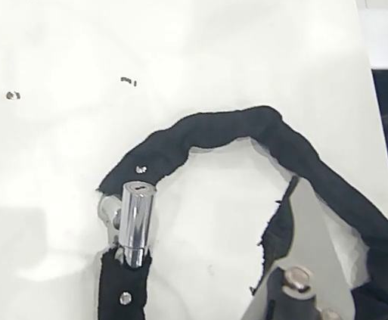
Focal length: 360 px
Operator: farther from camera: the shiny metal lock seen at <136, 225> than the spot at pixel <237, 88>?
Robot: no
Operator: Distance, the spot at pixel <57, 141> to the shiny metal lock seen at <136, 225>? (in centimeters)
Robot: approx. 7.9 centimeters
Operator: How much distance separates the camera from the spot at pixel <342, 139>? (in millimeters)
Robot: approx. 313 millimeters
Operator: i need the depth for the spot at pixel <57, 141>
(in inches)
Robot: approx. 8.9 inches
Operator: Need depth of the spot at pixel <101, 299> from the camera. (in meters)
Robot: approx. 0.203 meters
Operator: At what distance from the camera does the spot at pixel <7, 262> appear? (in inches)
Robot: approx. 7.9 inches
